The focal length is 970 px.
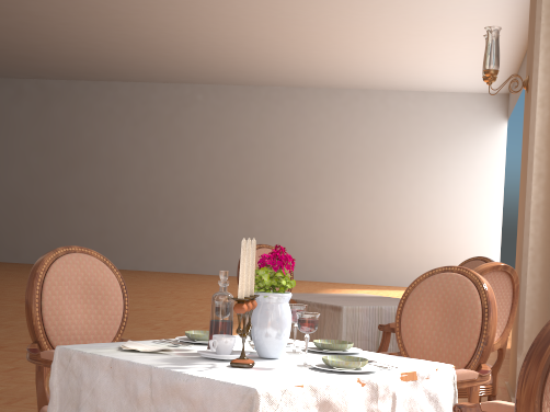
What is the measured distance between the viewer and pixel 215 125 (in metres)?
20.5

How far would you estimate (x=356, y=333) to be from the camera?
182 inches

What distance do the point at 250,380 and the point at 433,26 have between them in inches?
478

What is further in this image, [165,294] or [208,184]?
[208,184]

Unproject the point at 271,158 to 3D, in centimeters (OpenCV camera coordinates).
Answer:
(-8, -99, 2030)

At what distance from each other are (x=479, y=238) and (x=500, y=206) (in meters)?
0.76

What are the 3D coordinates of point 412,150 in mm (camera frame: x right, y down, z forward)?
(2805, -1125, 19770)

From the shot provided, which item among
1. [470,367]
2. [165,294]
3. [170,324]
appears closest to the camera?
[470,367]

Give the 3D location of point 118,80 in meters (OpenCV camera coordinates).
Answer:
(-3.30, -2.65, 20.78)

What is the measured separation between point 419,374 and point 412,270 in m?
17.4

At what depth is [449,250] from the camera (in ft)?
64.2

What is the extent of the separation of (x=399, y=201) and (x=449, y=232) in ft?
3.96

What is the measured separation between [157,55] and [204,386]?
1562 cm

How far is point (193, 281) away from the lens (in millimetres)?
17868

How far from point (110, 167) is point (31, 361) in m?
18.2

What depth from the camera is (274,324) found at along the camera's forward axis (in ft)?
8.31

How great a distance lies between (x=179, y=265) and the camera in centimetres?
2058

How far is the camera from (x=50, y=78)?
21.0 meters

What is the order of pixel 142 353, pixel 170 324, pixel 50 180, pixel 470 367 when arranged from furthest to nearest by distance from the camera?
pixel 50 180 > pixel 170 324 > pixel 470 367 > pixel 142 353

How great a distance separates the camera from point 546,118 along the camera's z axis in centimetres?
534

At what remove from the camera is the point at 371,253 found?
19845mm

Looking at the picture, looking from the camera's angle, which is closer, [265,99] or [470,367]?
[470,367]

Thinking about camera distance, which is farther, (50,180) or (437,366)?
(50,180)
